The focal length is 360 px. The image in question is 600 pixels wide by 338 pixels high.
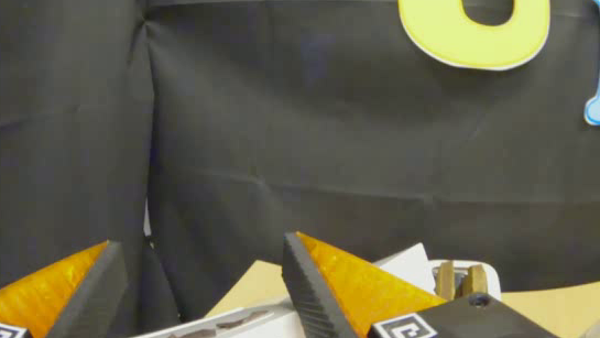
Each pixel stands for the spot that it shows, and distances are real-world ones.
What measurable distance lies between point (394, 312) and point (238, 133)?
494 mm

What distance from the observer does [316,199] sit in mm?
566

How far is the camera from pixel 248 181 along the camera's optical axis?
23.24 inches

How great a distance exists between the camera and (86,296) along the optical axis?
0.098 meters

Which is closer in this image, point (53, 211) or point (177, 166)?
point (53, 211)

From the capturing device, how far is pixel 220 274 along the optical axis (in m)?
0.710

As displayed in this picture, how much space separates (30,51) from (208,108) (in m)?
0.311

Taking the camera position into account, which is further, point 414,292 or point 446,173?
point 446,173

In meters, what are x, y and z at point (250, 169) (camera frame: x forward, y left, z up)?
(0.579, 0.081, 0.000)

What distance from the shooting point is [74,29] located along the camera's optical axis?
40.8cm

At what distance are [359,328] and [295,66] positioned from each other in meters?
0.463

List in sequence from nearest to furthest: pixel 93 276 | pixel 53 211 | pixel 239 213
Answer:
pixel 93 276
pixel 53 211
pixel 239 213

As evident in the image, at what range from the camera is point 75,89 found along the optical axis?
1.465ft

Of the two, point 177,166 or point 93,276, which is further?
point 177,166

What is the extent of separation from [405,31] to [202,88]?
34.7 cm

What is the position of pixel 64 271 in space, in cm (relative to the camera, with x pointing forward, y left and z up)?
(10.9, 8.4, -5.1)

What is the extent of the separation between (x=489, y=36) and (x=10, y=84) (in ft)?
2.175

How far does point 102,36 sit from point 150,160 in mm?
297

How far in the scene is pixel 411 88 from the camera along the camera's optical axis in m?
0.462

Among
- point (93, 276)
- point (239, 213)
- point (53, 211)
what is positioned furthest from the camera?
point (239, 213)

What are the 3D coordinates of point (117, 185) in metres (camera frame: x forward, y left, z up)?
(0.582, 0.327, -0.046)

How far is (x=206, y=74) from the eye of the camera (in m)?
0.553

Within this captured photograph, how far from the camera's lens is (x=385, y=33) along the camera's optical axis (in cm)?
44.5
